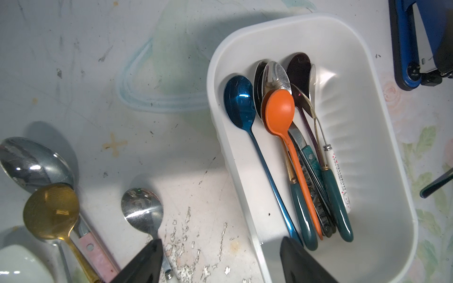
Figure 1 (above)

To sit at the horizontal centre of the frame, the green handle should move left.
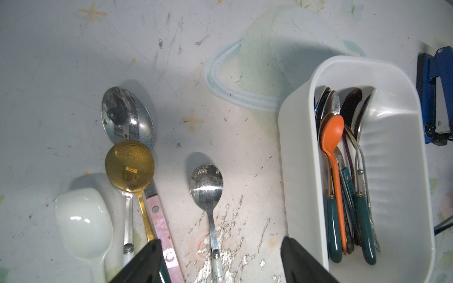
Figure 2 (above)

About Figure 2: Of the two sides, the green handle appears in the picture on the right.
